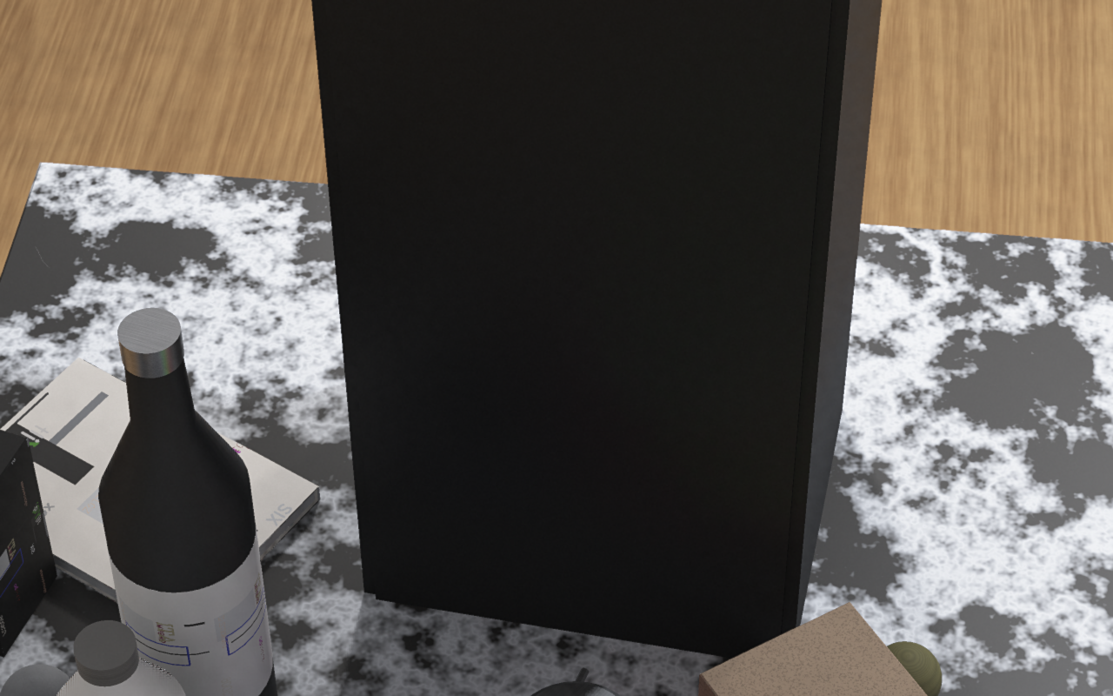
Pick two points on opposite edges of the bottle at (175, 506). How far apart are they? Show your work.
True span ~ 7.5 cm
Opposite edges: (101, 516), (251, 496)
Apparent span = sqrt((251 - 101)**2 + (516 - 496)**2) = 151 px
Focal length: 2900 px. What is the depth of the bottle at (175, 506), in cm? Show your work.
Distance = focal length * true span / apparent span = 2900 * 7.5 / 151 = 144.0 cm
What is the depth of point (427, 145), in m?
1.376
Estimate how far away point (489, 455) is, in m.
1.531
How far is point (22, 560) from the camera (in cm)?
160.4
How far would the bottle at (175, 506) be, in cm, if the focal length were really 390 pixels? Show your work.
Distance = focal length * true span / apparent span = 390 * 7.5 / 151 = 19.4 cm
